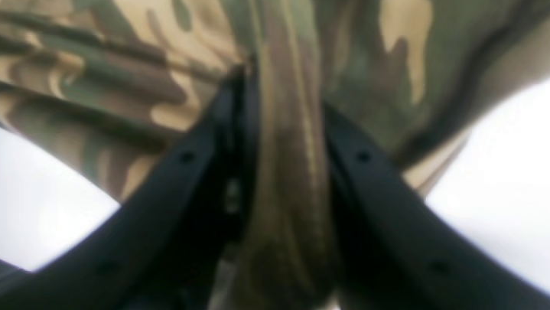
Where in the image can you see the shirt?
(276,16)

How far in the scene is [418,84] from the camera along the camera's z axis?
5.43 inches

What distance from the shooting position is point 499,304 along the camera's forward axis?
5.3 centimetres

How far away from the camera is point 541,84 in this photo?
0.142m

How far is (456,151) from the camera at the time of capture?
5.77 inches

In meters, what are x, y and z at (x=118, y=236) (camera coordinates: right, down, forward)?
(-0.024, 0.012, 0.064)

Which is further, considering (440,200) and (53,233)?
(53,233)

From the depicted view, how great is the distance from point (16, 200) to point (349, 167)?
0.244 metres

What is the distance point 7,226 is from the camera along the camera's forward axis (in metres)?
0.260

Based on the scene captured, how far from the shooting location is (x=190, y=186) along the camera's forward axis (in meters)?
0.076

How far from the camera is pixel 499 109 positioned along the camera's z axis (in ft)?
0.469

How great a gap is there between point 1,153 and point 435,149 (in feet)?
0.814

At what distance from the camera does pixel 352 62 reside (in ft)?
0.473

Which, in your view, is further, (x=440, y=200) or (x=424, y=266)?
(x=440, y=200)

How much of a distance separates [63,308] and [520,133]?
6.01 inches

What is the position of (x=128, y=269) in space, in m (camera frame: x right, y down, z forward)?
(-0.020, 0.015, 0.059)

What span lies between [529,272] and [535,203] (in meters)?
0.026
